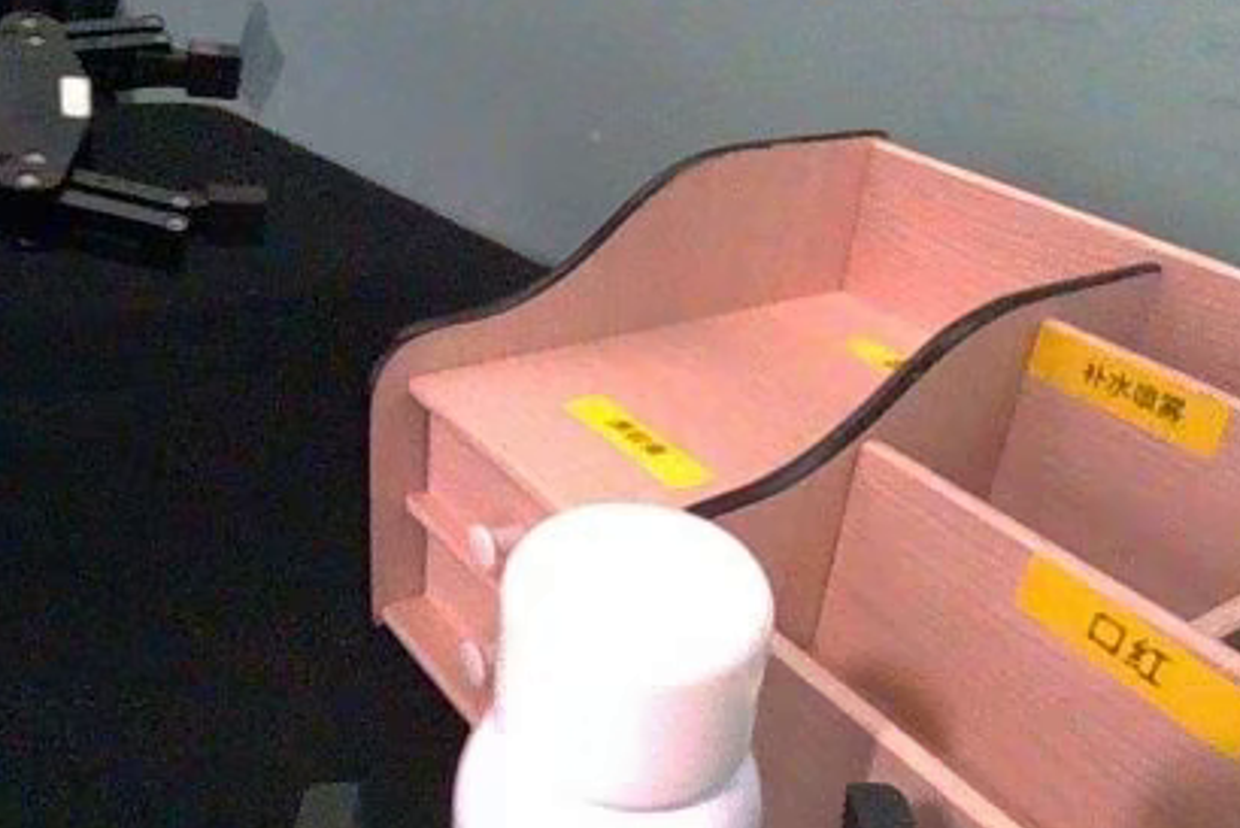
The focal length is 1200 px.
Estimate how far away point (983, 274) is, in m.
0.37
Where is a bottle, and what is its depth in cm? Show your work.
Position in the image: (604, 790)
Edges: (455, 789), (758, 807)
Size in the image = √((758 - 455)² + (807 - 789)²) = 304 px
Real size ≈ 4.1 cm
Distance from the camera = focal length · real size / size in the image = 1200 · 4.1 / 304 = 16.2 cm
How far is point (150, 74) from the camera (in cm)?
40.7
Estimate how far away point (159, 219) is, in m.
0.35
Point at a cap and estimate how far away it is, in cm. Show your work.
Position in the image: (632, 602)
Edges: (599, 803), (655, 508)
Size in the image = √((655 - 599)² + (803 - 508)²) = 300 px
Real size ≈ 4.0 cm
Distance from the camera = focal length · real size / size in the image = 1200 · 4.0 / 300 = 16.0 cm
